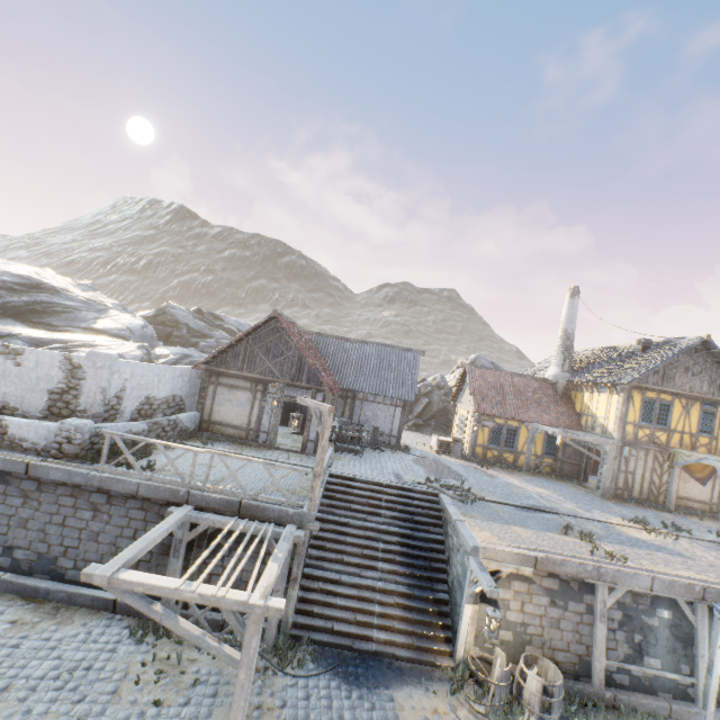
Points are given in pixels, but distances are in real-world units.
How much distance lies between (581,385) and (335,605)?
19285 mm

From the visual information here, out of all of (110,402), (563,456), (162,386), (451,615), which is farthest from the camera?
(563,456)

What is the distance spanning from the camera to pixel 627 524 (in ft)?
46.3

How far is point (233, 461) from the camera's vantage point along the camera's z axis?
43.4ft

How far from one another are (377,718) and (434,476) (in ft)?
30.8

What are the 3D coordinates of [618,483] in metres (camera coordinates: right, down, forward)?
(13.26, 6.33, 18.48)

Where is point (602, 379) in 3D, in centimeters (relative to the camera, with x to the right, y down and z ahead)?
(1332, 108, 1978)

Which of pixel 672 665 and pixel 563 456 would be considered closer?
pixel 672 665

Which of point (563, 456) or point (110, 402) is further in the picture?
point (563, 456)

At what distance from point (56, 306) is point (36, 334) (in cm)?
613

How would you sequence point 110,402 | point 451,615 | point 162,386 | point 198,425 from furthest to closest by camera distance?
point 198,425
point 162,386
point 110,402
point 451,615

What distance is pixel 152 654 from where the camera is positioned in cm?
845

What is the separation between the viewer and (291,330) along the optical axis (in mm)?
15719

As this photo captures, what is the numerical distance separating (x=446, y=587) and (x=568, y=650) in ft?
11.1

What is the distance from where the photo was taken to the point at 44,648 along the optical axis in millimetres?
8094

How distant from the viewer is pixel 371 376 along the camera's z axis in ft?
70.2

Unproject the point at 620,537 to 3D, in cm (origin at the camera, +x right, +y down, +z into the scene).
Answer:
(918, 624, 1269)

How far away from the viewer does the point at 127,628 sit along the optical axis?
356 inches

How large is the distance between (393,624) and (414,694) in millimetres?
1638

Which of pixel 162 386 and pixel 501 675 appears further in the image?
pixel 162 386

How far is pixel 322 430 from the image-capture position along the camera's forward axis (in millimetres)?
10109

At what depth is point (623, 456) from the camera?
59.1 ft

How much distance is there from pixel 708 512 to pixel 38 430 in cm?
2883
